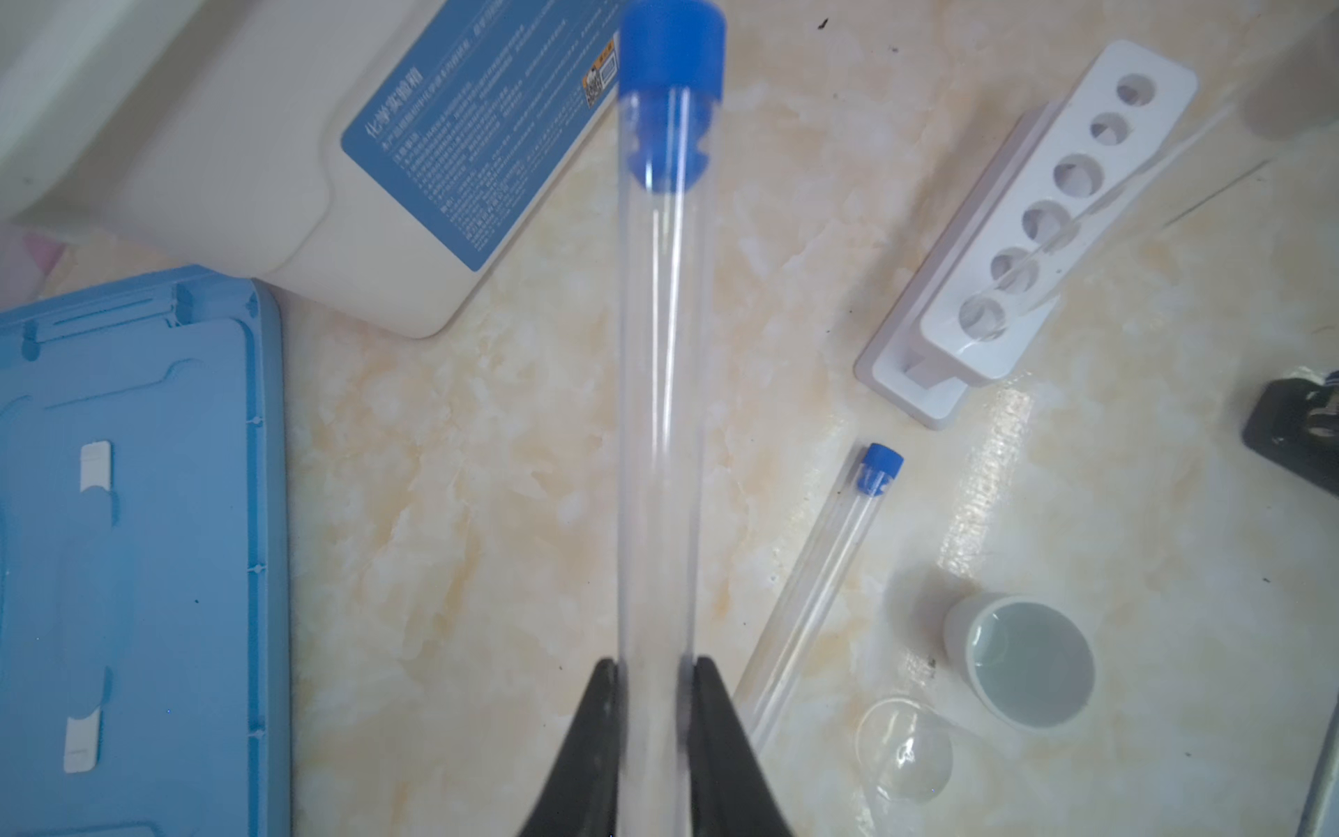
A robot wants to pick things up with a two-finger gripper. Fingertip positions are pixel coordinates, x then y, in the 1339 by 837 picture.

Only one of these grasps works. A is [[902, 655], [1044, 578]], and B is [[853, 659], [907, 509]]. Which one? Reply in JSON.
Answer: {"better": "A", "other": "misses"}

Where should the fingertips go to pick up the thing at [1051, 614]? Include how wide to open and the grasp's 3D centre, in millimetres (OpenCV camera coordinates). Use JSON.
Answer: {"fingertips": [[955, 717], [1015, 563]], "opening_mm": 66, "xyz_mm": [141, 88, 197]}

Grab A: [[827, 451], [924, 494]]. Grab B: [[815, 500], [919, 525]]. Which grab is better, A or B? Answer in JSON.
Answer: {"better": "A", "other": "slips"}

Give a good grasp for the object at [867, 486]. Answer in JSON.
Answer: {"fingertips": [[835, 457], [914, 491]]}

